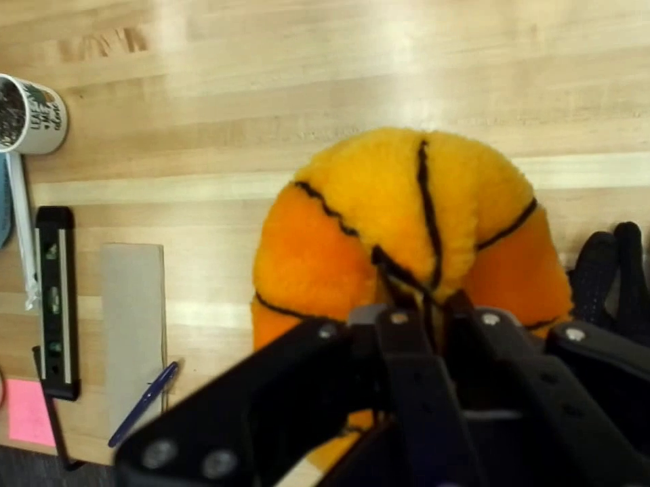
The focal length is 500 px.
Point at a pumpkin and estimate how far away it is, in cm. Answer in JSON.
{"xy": [314, 252], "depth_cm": 16.8}
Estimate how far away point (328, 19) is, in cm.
45.1
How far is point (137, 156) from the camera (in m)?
0.531
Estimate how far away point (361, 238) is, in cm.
16.0
